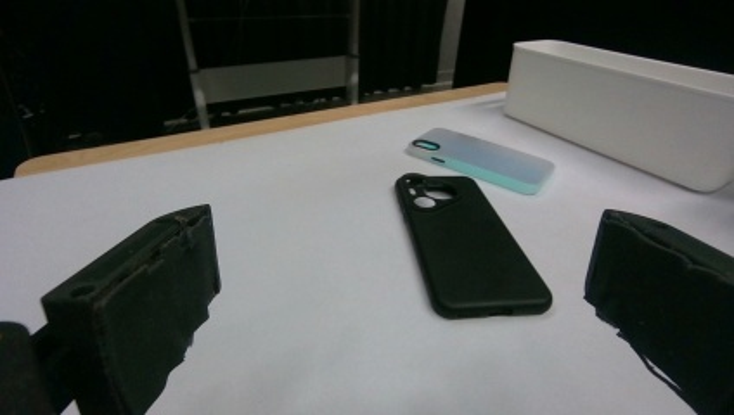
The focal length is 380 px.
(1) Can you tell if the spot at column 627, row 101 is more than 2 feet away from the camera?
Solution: No.
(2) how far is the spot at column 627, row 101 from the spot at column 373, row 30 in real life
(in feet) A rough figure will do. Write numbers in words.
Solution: Seven feet.
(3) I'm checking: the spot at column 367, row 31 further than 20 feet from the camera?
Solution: No.
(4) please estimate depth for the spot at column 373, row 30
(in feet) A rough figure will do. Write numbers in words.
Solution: Eight feet.
